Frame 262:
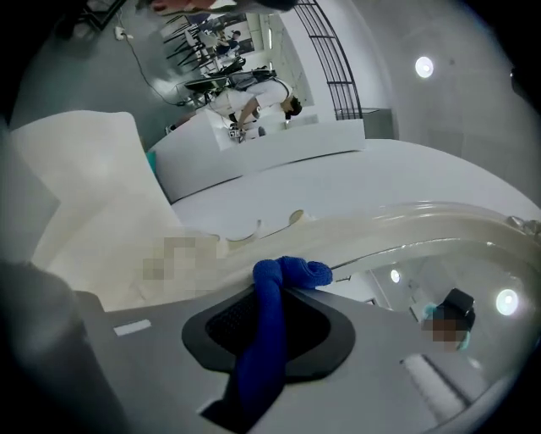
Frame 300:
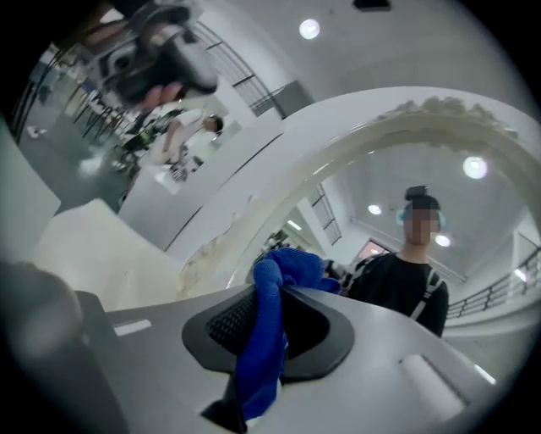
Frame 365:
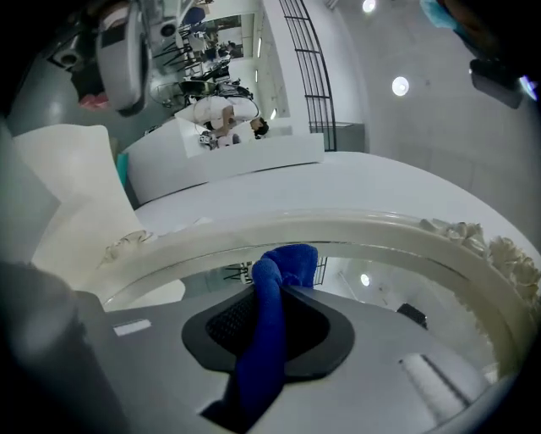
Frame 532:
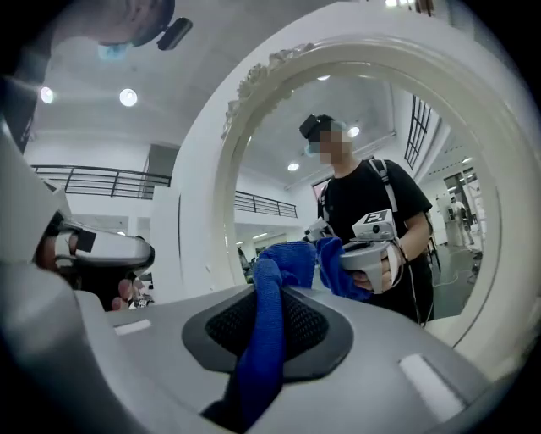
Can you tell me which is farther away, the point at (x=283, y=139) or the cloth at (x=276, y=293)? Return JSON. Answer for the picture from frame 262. {"value": "point at (x=283, y=139)"}
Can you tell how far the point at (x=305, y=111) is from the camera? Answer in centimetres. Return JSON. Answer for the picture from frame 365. {"value_cm": 256.4}
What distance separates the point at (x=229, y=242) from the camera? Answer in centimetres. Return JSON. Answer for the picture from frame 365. {"value_cm": 18.5}
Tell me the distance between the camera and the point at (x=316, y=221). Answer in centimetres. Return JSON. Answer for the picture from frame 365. {"value_cm": 16.5}
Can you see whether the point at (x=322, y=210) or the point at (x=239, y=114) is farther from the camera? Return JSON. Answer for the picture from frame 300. {"value": "point at (x=322, y=210)"}
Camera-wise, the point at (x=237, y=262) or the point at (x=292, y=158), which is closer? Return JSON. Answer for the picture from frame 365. {"value": "point at (x=237, y=262)"}
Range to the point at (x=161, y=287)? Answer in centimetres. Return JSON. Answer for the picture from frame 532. {"value_cm": 75.7}
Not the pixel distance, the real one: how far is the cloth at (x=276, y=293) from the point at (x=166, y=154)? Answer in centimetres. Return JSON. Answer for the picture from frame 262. {"value_cm": 140.6}
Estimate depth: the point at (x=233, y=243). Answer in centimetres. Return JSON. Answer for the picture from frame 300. {"value_cm": 24.7}
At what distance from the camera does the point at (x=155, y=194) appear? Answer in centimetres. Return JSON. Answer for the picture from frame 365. {"value_cm": 100.1}
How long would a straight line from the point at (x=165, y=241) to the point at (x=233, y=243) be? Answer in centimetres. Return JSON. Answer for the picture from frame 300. {"value_cm": 124.4}
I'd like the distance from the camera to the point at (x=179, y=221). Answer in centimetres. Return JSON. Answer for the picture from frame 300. {"value_cm": 103.8}
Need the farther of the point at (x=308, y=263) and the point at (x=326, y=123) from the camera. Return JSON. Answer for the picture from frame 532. {"value": "point at (x=326, y=123)"}
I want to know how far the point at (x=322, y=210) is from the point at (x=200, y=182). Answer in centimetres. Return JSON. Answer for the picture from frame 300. {"value_cm": 479.1}
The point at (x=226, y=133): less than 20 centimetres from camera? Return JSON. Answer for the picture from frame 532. {"value": false}
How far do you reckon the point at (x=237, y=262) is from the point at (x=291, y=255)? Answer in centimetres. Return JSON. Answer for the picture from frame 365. {"value_cm": 11.8}
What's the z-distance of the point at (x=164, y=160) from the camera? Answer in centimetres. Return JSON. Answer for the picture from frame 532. {"value_cm": 308.5}
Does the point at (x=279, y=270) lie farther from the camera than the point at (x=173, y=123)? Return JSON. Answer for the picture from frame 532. {"value": false}
